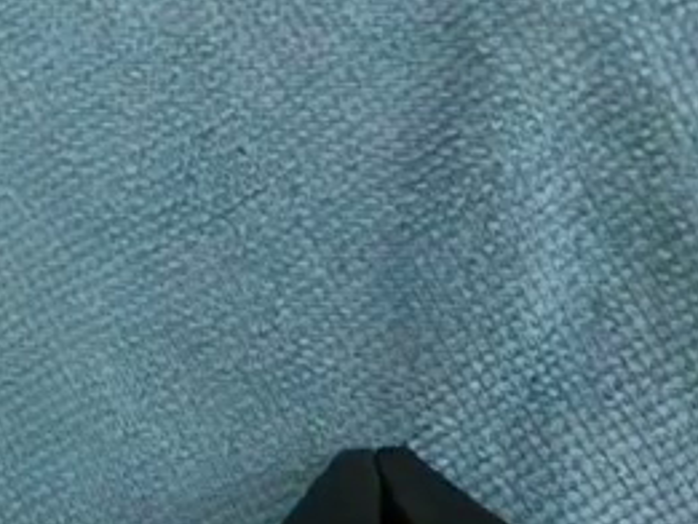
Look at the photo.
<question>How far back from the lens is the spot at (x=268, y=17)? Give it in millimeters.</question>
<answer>About 108 mm.</answer>
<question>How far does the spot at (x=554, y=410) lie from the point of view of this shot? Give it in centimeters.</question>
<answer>10.3 cm or so.</answer>
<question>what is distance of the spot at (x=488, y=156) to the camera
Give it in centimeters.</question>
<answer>Close to 10.6 cm.</answer>
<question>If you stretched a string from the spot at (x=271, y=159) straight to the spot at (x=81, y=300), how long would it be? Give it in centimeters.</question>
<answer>Roughly 3.0 cm in a straight line.</answer>
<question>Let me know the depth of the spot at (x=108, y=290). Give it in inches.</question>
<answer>About 4.3 in.</answer>
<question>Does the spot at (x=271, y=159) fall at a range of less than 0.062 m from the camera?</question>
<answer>no</answer>
